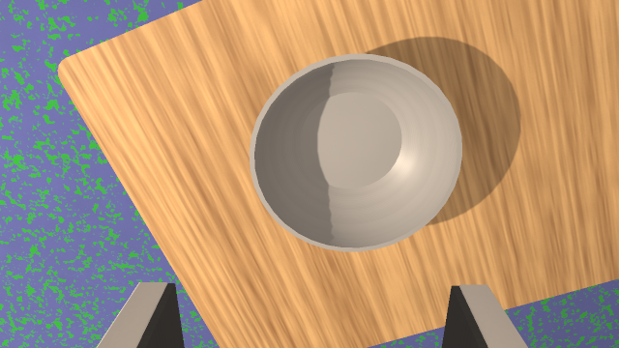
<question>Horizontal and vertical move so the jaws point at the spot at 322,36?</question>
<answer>0.2 in to the right / 1.6 in up</answer>
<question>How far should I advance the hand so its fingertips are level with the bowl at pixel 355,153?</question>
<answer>7.7 in</answer>
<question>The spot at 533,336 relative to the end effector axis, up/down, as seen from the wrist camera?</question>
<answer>7.7 in down</answer>
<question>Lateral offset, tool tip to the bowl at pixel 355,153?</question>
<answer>1.1 in to the right</answer>
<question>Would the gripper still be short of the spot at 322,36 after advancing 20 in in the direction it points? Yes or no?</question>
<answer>No</answer>
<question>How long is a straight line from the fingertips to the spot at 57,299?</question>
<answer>12.8 in</answer>
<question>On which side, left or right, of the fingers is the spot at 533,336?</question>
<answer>Right</answer>
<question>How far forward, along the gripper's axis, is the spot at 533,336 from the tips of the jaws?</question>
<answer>7.9 in</answer>
